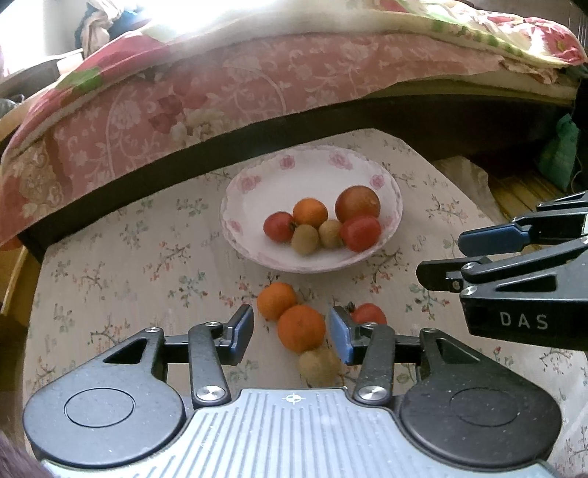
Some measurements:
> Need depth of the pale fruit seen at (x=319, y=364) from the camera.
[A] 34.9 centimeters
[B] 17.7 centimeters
[B] 17.7 centimeters
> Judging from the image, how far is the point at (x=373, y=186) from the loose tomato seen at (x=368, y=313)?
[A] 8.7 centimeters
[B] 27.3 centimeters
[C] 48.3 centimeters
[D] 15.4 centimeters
[D] 15.4 centimeters
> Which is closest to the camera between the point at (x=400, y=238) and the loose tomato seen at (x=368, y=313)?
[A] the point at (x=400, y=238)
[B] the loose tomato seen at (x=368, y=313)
[B] the loose tomato seen at (x=368, y=313)
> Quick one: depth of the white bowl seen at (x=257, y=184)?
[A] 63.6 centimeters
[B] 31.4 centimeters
[B] 31.4 centimeters
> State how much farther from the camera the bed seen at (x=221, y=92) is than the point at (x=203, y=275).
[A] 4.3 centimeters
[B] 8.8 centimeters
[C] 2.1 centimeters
[A] 4.3 centimeters
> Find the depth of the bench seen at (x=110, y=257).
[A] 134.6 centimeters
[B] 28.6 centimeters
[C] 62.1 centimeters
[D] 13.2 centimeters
[B] 28.6 centimeters
